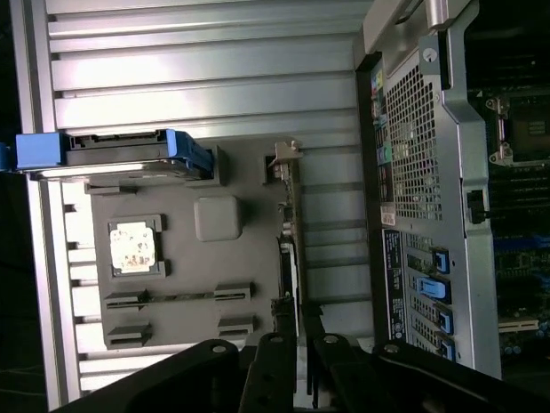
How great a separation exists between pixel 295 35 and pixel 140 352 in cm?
37.7

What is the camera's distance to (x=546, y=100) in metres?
0.350

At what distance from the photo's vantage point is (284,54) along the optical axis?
368 millimetres

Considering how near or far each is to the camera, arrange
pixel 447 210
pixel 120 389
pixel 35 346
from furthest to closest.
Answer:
pixel 35 346 > pixel 447 210 > pixel 120 389

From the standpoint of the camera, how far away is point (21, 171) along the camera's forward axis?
21.5 cm

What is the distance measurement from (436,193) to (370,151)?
0.419 ft

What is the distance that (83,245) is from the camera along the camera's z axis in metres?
0.372

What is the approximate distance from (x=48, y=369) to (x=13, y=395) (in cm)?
120.6

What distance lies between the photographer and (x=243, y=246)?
0.367 meters

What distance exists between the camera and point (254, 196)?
366 millimetres

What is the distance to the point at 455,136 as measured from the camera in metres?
0.205

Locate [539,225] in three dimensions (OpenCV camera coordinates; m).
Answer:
(0.272, 0.020, 0.354)

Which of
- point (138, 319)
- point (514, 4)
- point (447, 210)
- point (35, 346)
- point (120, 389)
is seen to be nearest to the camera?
point (120, 389)

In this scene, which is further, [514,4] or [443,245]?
[514,4]

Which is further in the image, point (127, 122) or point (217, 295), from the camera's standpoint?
point (127, 122)

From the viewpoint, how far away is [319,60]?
1.207ft

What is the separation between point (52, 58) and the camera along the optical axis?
14.59 inches

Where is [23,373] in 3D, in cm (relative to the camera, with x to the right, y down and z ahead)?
(-89.0, 59.0, 122.6)

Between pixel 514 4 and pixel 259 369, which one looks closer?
pixel 259 369

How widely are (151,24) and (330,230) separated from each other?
0.946 ft

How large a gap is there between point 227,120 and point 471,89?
25.2cm

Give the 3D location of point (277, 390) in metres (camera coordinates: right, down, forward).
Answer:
(0.001, 0.042, 0.079)

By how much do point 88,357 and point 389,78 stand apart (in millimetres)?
415
